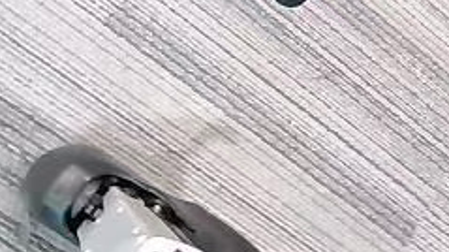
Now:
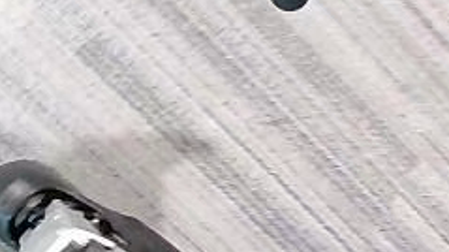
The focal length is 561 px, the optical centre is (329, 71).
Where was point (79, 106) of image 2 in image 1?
[117, 81]
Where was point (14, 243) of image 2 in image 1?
[72, 235]
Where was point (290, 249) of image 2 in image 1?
[360, 207]
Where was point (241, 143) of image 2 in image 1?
[294, 102]
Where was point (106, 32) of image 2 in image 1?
out of view
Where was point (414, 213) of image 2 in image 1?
out of view
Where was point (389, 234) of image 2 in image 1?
out of view
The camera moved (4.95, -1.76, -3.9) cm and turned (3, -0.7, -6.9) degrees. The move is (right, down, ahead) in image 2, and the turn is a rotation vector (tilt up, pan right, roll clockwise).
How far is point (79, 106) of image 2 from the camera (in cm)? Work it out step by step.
In image 1: (117, 81)
Lens distortion: small
Without the rotation = (117, 81) rotated by (-3, 0.7, 6.9) degrees = (123, 85)
Shift in x = 123 − 79 = 44 px
Pixels from centre = 123 − 329 = -206 px
Depth = (focal length × move right − pixels from centre × move ahead) ÷ shift = (561 × 4.95 − (-206) × (-3.9)) ÷ 44 = (2776.95 − 803.4) ÷ 44 = 1973.55 ÷ 44 = 44.9 cm
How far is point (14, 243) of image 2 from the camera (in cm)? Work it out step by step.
In image 1: (72, 235)
Lens distortion: small
Without the rotation = (72, 235) rotated by (-3, 0.7, 6.9) degrees = (57, 234)
Shift in x = 57 − 14 = 43 px
Pixels from centre = 57 − 329 = -272 px
Depth = (focal length × move right − pixels from centre × move ahead) ÷ shift = (561 × 4.95 − (-272) × (-3.9)) ÷ 43 = (2776.95 − 1060.8) ÷ 43 = 1716.15 ÷ 43 = 39.9 cm
